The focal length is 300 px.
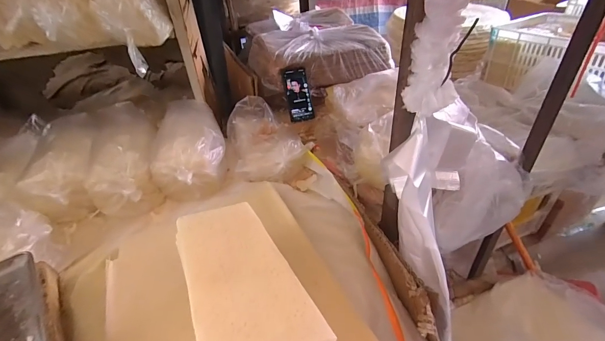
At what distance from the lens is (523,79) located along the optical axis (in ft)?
4.45

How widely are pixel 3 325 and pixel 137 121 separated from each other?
1.734 feet

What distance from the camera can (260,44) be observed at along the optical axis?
102.8cm

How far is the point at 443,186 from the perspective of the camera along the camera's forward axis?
0.43 m

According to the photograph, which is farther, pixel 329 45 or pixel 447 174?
pixel 329 45

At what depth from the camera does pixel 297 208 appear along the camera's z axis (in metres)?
0.66

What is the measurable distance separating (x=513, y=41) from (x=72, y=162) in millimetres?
1695

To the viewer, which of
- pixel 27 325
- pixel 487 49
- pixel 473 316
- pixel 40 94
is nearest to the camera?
pixel 27 325

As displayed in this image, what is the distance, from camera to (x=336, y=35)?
1.09m

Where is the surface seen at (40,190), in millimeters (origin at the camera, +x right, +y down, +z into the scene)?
(-568, 43, 657)

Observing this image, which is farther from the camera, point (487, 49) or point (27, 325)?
point (487, 49)

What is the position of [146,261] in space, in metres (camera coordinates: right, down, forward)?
(-0.299, 0.173, 0.581)

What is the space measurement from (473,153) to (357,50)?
526mm

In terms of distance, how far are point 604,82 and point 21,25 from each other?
1760mm

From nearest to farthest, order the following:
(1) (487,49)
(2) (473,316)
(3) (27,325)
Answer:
(3) (27,325) < (2) (473,316) < (1) (487,49)

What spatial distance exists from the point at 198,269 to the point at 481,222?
1.650ft

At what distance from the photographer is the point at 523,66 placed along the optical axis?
134.5 centimetres

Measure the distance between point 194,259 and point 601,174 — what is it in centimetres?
152.7

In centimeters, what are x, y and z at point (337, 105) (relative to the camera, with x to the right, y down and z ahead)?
(10.4, -19.1, 90.0)

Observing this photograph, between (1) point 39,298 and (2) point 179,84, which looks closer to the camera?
(1) point 39,298

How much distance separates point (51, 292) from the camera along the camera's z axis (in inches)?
19.14

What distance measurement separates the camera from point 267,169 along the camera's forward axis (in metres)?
0.72

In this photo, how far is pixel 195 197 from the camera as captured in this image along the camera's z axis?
72.1 cm
